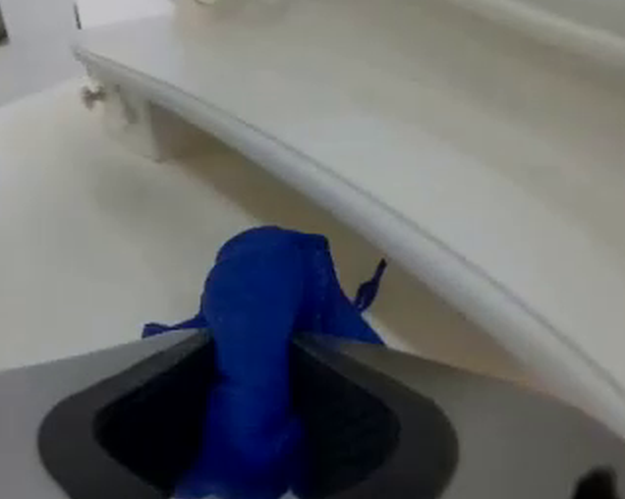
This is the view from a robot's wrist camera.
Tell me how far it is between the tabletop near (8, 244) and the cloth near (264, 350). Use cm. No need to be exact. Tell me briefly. The Euclidean distance from the tabletop near (8, 244) to the cloth near (264, 350) measures 20 cm.
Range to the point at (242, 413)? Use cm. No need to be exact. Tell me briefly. Relative to the camera, the point at (242, 413) sits at a depth of 9 cm.
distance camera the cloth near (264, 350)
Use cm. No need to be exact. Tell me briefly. The cloth near (264, 350) lies at roughly 10 cm from the camera.
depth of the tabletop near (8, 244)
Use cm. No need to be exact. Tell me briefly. The tabletop near (8, 244) has a depth from the camera of 14 cm.
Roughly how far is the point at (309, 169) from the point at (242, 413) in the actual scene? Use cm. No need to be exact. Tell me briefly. The point at (309, 169) and the point at (242, 413) sit about 8 cm from each other.
